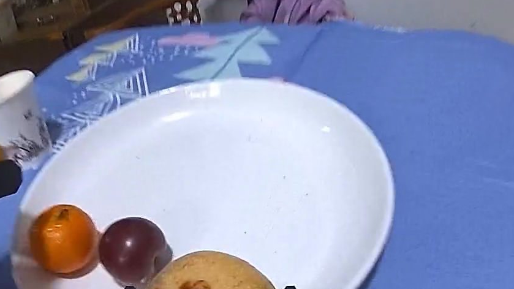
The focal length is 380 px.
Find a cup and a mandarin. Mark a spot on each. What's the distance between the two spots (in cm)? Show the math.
Cup: at (8, 114), depth ≈ 30.4 cm
Mandarin: at (63, 240), depth ≈ 21.6 cm
Difference across the image ≈ 14.1 cm
Depth difference = 30.4 - 21.6 = 8.8 cm
Distance = √(difference across the image² + depth difference²) = √(14.1² + 8.8²) = 16.6 cm
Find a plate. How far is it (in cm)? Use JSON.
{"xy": [271, 127], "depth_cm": 30.4}
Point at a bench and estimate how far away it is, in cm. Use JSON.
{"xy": [486, 163], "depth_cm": 24.8}
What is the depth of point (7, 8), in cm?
102.6
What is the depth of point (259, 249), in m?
0.230
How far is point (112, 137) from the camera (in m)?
0.323
